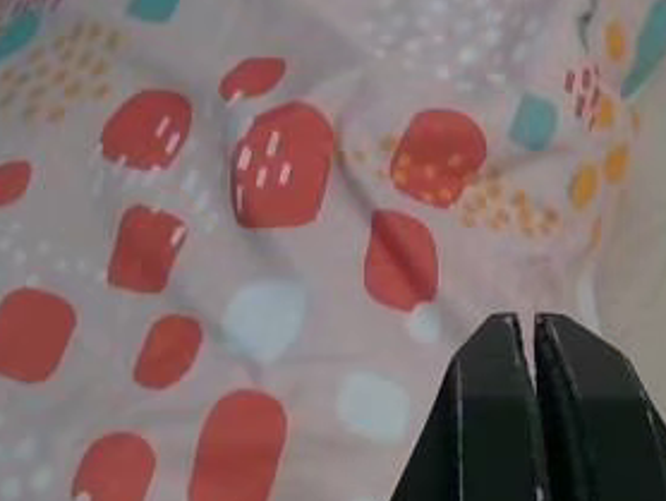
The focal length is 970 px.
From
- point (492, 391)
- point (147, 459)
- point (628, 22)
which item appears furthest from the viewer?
point (628, 22)

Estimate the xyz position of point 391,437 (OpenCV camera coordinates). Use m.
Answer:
(0.017, 0.053, 0.278)

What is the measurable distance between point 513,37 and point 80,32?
0.546 feet

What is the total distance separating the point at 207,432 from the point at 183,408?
10 millimetres

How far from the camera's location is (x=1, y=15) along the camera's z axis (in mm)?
415

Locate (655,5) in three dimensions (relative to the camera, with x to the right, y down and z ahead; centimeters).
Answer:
(13.5, -10.3, 39.2)

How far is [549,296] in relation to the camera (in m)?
0.32

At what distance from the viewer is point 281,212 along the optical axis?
30.7 centimetres

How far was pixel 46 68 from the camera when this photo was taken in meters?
0.37

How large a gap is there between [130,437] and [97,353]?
0.099ft

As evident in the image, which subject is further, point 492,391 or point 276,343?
point 276,343

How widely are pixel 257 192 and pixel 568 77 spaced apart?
11.5 cm

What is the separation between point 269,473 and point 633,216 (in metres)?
0.19

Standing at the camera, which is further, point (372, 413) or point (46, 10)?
point (46, 10)

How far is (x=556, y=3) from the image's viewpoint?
34.2cm

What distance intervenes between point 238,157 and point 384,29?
7.1 centimetres

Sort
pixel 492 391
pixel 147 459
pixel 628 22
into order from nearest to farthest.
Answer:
pixel 492 391 → pixel 147 459 → pixel 628 22

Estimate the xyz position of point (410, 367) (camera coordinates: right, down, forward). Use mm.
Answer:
(23, 35, 286)

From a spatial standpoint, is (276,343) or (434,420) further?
(276,343)

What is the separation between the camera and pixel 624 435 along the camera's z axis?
8.0cm

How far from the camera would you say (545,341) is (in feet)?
0.32

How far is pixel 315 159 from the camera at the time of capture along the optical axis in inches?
12.33

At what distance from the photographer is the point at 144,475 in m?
0.28
